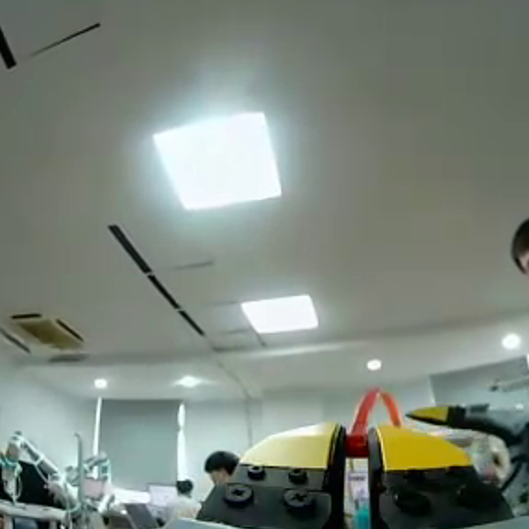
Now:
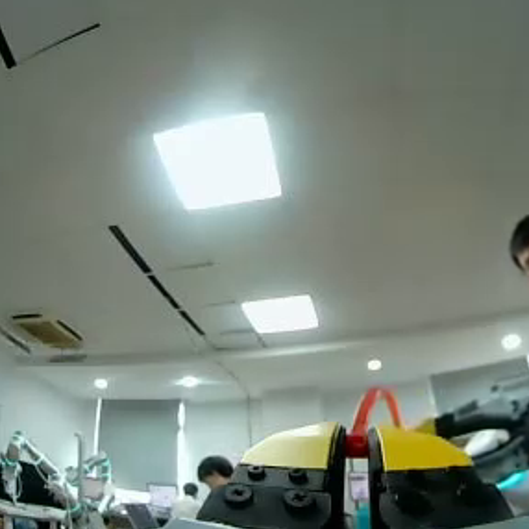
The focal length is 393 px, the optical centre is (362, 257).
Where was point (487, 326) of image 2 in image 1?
[488, 326]
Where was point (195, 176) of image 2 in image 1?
[195, 176]
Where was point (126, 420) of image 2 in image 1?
[126, 420]
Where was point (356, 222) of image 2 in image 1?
[355, 223]
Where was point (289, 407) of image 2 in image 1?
[289, 408]
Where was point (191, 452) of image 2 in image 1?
[191, 452]
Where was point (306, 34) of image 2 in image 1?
[306, 34]
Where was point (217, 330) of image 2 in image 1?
[217, 330]
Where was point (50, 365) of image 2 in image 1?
[50, 365]
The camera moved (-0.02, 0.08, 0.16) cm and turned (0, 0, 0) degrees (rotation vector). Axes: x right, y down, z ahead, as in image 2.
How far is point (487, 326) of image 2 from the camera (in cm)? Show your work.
Match in image 1: (488, 326)
Lens distortion: too large to triangulate
Estimated depth ≈ 422.7 cm
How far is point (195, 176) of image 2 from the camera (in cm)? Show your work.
Match in image 1: (195, 176)
Lens distortion: too large to triangulate
Estimated depth ≈ 193.7 cm
